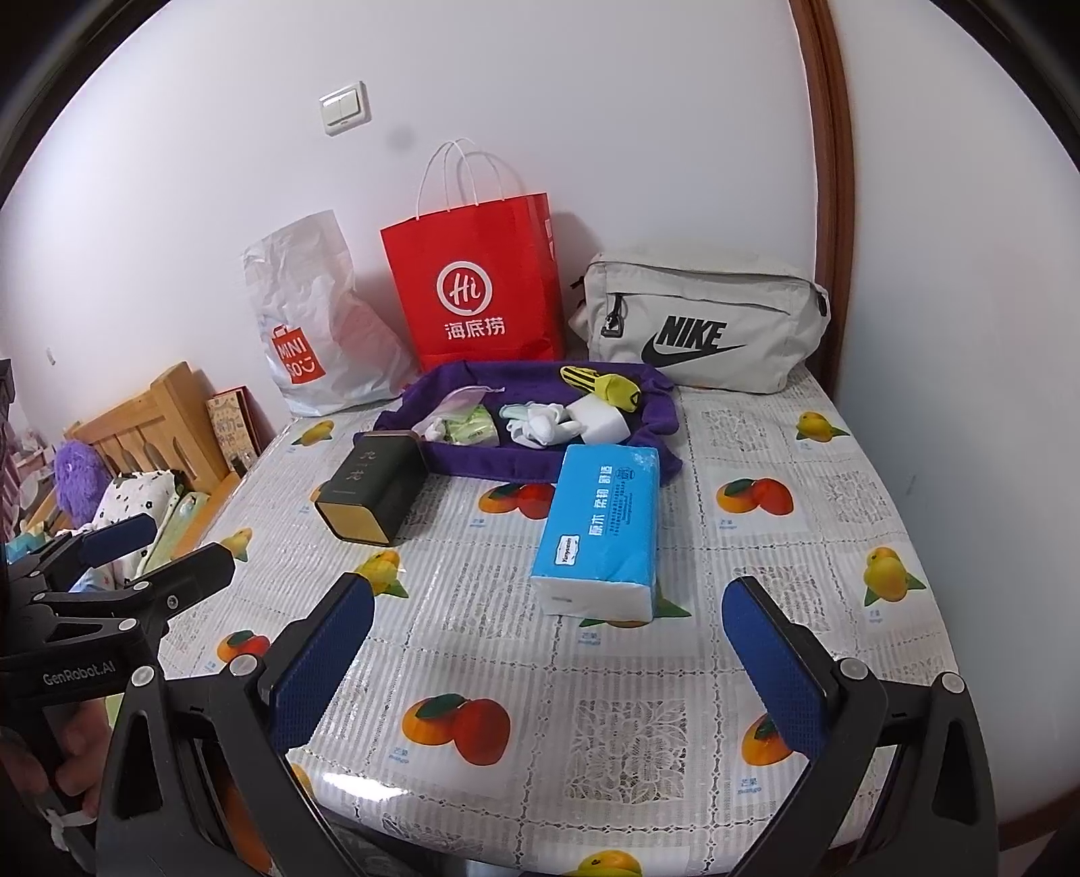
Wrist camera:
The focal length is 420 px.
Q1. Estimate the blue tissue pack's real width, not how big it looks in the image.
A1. around 8.6 cm

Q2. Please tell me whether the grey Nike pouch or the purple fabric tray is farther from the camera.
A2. the purple fabric tray

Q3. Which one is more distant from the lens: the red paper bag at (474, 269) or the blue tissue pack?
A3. the red paper bag

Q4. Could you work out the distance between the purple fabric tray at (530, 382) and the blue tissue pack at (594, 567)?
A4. around 37.6 cm

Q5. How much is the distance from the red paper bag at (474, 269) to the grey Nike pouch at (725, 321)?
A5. around 35.1 cm

